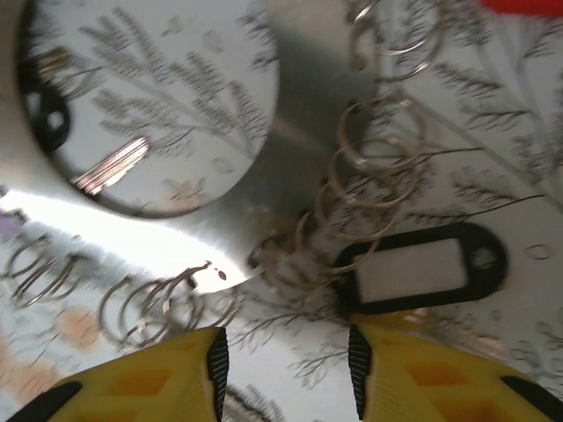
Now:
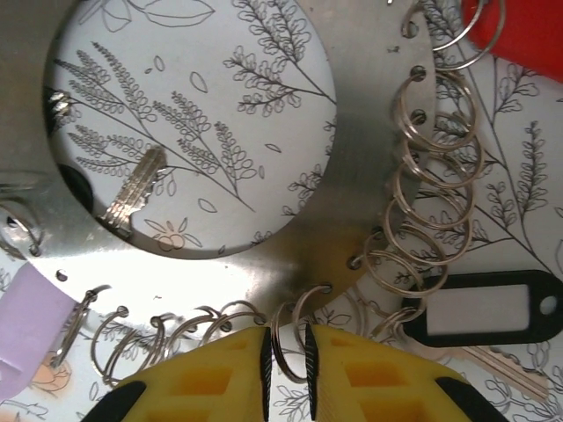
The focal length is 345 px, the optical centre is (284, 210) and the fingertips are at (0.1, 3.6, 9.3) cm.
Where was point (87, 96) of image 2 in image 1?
[109, 61]
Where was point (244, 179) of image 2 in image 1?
[259, 137]
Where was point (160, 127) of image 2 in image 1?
[178, 87]
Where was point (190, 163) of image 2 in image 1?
[206, 122]
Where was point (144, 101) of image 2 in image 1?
[163, 63]
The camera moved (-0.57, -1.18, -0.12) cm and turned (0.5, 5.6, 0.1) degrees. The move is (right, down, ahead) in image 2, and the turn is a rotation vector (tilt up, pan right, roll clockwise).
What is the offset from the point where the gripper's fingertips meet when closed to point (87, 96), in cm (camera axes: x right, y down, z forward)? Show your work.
Match in image 1: (109, 61)
Lens distortion: small
With the camera's turn undone = (109, 61) rotated by (-0.5, -5.6, -0.1) degrees = (65, 57)
Shift in y = 57 - 96 = -39 px
Pixels from centre = 57 - 210 = -153 px
Depth = (focal length × move down - pixels from centre × move ahead) / shift = (345 × (-1.18) - (-153) × (-0.12)) / (-39) = (-407.1 - 18.36) / (-39) = -425.46 / (-39) = 10.9 cm
Right of the camera = (x - centre x) × depth / focal length = (87 - 284) × 10.9 / 345 = -6.2 cm
Down from the camera = (y - centre y) × depth / focal length = (96 - 210) × 10.9 / 345 = -3.6 cm
Offset = (right, down, depth) - fingertips = (-6.2, -3.6, 10.9) - (0.1, 3.6, 9.3) = (-6.3, -7.2, 1.6) cm
Between the fingers? no
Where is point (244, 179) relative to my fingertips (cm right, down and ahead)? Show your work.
Match in image 1: (259, 137)
Lens distortion: small
With the camera's turn undone = (259, 137) rotated by (-0.5, -5.6, -0.1) degrees = (225, 139)
Shift in y = 139 - 179 = -40 px
Pixels from centre = 139 - 210 = -71 px
Depth = (focal length × move down - pixels from centre × move ahead) / shift = (345 × (-1.18) - (-71) × (-0.12)) / (-40) = (-407.1 - 8.52) / (-40) = -415.62 / (-40) = 10.4 cm
Right of the camera = (x - centre x) × depth / focal length = (244 - 284) × 10.4 / 345 = -1.2 cm
Down from the camera = (y - centre y) × depth / focal length = (179 - 210) × 10.4 / 345 = -0.9 cm
Offset = (right, down, depth) - fingertips = (-1.2, -0.9, 10.4) - (0.1, 3.6, 9.3) = (-1.3, -4.5, 1.1) cm
Between the fingers? no
